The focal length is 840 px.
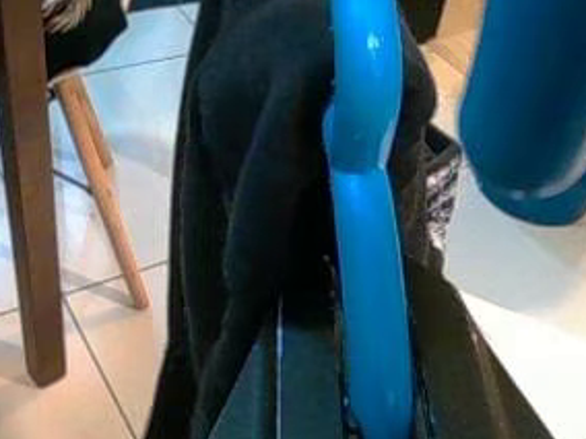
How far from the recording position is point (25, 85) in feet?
2.85

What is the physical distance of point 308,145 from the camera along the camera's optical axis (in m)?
0.09

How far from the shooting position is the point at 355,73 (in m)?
0.08

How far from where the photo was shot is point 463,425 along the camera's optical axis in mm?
72

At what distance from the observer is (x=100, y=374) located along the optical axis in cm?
115.1

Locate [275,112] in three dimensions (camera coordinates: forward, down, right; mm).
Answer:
(93, -12, -2)

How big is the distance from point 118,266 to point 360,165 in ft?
4.11

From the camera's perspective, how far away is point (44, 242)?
0.99 metres

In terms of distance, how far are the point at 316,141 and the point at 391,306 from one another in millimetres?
22

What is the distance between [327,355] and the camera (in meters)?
0.08

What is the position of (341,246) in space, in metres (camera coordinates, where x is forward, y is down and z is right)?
(0.081, 0.002, 0.005)

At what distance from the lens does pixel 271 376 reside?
77 mm

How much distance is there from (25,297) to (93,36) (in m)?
0.34

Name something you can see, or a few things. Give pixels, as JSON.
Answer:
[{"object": "hanger", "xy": [364, 93]}]

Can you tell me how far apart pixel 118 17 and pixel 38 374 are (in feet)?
1.59
